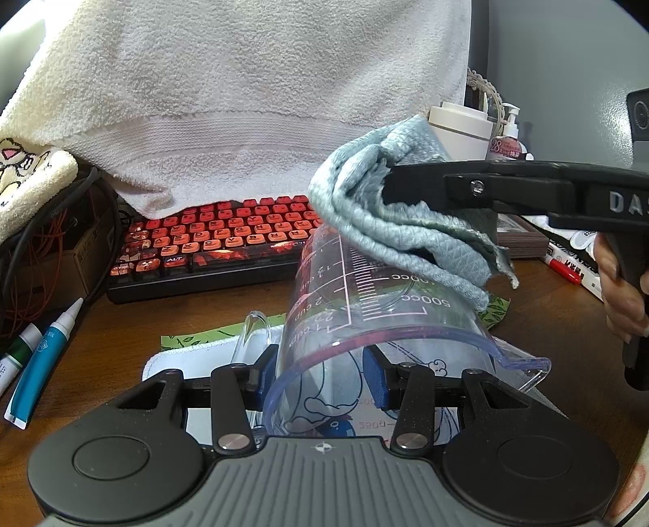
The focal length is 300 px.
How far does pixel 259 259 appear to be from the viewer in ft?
0.738

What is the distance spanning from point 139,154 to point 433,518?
290mm

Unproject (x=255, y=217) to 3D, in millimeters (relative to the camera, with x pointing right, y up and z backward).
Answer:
(-62, 49, -257)

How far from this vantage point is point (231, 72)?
0.216 m

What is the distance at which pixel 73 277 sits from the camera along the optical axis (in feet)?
0.603

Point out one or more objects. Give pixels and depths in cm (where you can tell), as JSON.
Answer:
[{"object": "printed mat", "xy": [179, 357], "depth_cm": 16.8}, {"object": "bunched grey-blue cloth", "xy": [390, 227]}, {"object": "hanging white towel", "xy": [252, 101], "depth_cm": 24.5}, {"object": "clear plastic measuring jug", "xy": [377, 324]}, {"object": "wooden desk", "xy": [122, 337], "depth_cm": 17.8}, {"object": "red-keyed keyboard", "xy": [211, 239], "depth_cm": 22.8}]

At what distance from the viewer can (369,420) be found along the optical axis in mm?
137

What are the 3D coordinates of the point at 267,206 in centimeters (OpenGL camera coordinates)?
(-5.5, 6.2, -27.3)

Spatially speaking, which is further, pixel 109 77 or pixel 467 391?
pixel 109 77

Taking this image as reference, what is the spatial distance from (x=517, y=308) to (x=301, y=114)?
28.0 centimetres

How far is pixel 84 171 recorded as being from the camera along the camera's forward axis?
0.587 feet

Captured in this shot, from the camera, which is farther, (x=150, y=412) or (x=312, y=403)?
(x=312, y=403)

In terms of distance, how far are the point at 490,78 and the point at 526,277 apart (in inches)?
27.15

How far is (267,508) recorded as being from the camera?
39 mm

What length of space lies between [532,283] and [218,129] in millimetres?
356

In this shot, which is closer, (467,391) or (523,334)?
(467,391)

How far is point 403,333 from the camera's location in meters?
0.080

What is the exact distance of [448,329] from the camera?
80 mm
